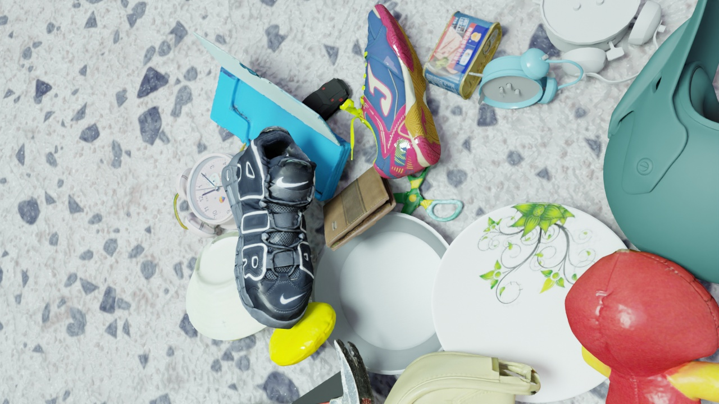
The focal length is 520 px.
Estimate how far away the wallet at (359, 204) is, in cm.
66.1
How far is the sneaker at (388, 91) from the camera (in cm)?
66.3
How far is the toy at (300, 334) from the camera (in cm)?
62.7
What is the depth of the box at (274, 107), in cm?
70.9
